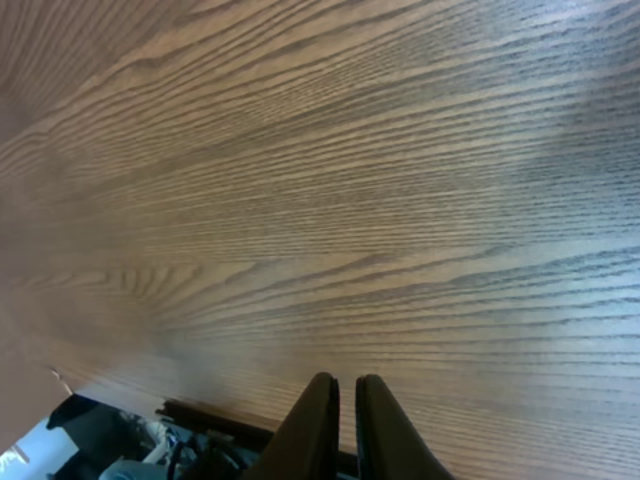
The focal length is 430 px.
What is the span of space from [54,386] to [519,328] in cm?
92.6

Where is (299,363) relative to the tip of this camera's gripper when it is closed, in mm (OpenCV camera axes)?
(-22, 68, 268)

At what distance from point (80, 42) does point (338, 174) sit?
221mm

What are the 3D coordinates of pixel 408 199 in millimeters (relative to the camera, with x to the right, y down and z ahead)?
(47, -21, 227)

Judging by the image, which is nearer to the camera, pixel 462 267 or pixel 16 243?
pixel 462 267

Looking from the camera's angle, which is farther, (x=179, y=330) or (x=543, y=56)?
(x=179, y=330)

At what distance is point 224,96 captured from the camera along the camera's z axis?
265mm

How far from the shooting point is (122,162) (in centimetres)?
36.4

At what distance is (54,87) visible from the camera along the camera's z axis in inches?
14.44

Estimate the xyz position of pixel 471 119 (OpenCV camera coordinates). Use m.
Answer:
(0.068, -0.054, 0.188)

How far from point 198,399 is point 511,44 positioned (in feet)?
1.644

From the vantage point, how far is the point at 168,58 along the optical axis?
275 mm

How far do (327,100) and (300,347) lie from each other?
20.3 centimetres

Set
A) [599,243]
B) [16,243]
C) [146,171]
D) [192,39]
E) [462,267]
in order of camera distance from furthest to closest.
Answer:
1. [16,243]
2. [146,171]
3. [192,39]
4. [462,267]
5. [599,243]

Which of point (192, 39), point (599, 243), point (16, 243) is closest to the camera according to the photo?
point (599, 243)

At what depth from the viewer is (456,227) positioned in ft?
0.717

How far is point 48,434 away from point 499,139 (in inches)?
182.92

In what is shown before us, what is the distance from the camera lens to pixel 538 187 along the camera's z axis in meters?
0.186

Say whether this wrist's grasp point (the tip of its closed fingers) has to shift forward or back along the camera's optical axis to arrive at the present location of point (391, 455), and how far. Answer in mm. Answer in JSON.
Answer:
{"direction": "back", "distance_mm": 36}

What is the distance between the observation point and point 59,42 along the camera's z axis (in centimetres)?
33.1

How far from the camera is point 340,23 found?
0.201 metres

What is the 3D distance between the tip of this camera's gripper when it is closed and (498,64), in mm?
147

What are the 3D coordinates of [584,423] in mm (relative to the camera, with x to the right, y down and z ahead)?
(148, 103, 232)

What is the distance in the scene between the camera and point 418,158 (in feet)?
0.696

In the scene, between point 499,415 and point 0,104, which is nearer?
point 499,415

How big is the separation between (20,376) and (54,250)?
0.431 meters

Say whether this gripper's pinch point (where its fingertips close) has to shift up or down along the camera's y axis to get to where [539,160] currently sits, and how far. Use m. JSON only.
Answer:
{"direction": "up", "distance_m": 0.069}
